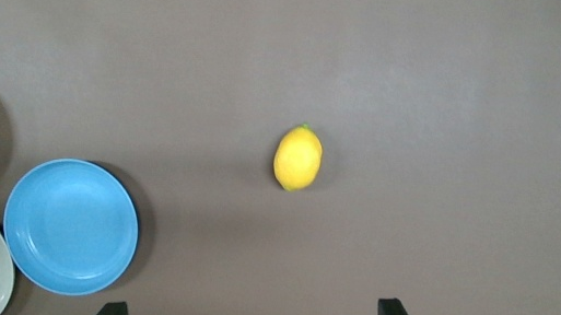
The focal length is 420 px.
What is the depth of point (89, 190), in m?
0.62
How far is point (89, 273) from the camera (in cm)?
62.6
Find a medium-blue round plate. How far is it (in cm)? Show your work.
Position in the image: (71, 226)
Endpoints: (71, 159), (71, 295)
Size in the image = 295 - 159 = 136 px
True size: about 20.1 cm
Depth = focal length * true size / size in the image = 420 * 20.1 / 136 = 62.1 cm
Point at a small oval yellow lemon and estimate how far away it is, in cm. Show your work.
Position in the image: (296, 159)
Endpoints: (283, 189), (312, 130)
Size in the image = sqrt((312 - 283)^2 + (189 - 130)^2) = 66 px
True size: about 8.8 cm
Depth = focal length * true size / size in the image = 420 * 8.8 / 66 = 56.0 cm
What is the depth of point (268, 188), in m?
0.61
